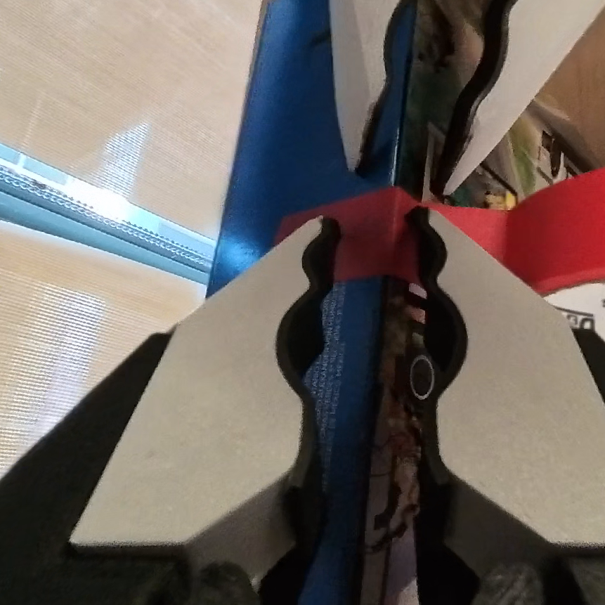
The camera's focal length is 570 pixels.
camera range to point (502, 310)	4 inches
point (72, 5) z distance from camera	23 inches
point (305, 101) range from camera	7 inches
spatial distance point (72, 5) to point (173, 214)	9 inches
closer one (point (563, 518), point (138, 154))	point (563, 518)
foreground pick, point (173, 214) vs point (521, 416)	point (521, 416)
